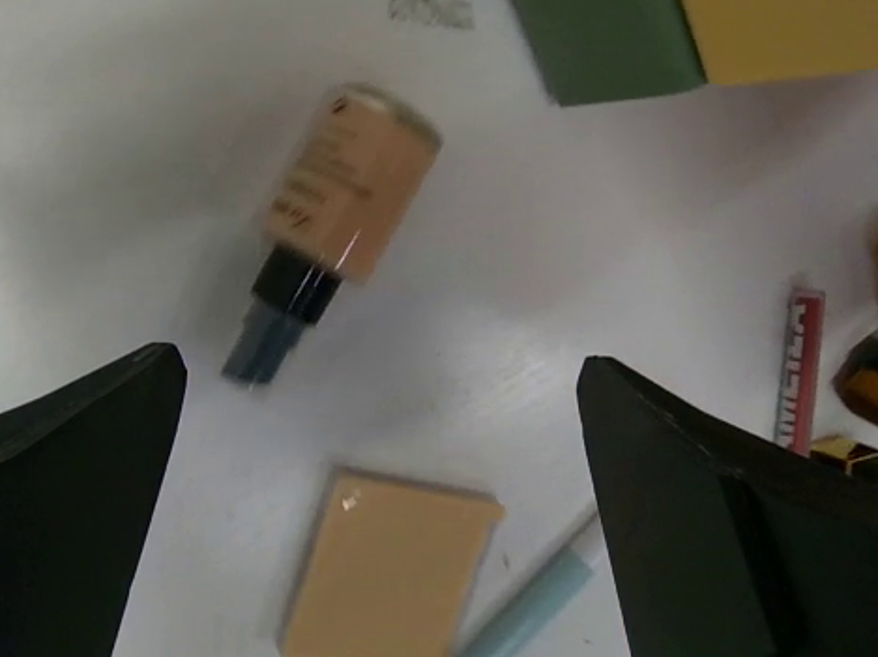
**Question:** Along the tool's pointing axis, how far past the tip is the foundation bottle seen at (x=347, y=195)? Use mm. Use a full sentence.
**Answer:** The fingertips would draw level with the foundation bottle seen at (x=347, y=195) after a forward move of 70 mm.

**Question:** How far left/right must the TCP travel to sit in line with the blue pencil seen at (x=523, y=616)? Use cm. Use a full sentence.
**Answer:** For the fingers to line up with the blue pencil seen at (x=523, y=616), the hand should shift 5 cm to the right.

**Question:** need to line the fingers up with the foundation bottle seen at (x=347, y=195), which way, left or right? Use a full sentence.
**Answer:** To line up with the foundation bottle seen at (x=347, y=195), the gripper must shift left.

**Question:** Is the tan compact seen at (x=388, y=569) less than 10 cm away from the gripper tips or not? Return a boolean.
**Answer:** false

